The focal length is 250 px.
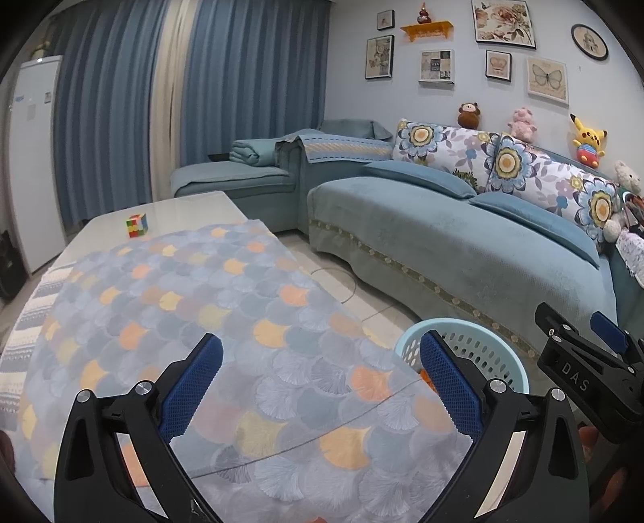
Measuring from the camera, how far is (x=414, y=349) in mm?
449

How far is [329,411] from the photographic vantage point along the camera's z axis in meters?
0.217

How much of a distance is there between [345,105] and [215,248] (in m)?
2.234

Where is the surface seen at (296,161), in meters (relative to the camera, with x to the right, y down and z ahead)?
(-0.160, -0.634, 1.390)

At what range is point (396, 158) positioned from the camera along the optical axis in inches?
55.77

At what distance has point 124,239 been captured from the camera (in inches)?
22.29

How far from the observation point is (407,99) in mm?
1530

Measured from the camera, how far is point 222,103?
1775 mm

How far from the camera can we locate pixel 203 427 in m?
0.182

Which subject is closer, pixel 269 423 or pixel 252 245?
pixel 269 423

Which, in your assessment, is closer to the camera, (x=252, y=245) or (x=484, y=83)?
(x=252, y=245)

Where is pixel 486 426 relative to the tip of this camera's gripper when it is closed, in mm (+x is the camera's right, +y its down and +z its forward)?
(47, 11, -82)

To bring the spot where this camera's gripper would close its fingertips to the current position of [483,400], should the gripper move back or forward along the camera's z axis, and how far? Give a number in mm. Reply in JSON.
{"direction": "back", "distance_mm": 70}

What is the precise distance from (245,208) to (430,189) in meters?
0.995

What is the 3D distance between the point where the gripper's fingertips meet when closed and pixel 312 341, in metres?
0.184

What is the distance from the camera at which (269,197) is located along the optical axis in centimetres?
137.5

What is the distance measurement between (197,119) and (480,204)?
7.345 ft

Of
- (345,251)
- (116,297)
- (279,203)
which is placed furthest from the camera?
(279,203)

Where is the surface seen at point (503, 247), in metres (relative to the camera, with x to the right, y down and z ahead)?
(0.549, -0.058, 0.605)

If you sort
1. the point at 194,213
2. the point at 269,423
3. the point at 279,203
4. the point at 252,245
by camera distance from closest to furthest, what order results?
the point at 269,423, the point at 252,245, the point at 194,213, the point at 279,203

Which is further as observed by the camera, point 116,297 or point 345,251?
point 345,251

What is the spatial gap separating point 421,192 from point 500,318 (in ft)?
2.136

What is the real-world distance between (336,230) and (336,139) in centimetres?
56.0

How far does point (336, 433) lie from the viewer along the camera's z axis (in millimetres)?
195

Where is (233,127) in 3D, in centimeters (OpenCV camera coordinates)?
(-82.9, -129.2, 193.2)

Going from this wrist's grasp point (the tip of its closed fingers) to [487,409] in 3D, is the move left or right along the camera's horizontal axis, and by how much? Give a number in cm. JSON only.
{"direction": "right", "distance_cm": 5.4}

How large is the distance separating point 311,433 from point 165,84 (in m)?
2.492
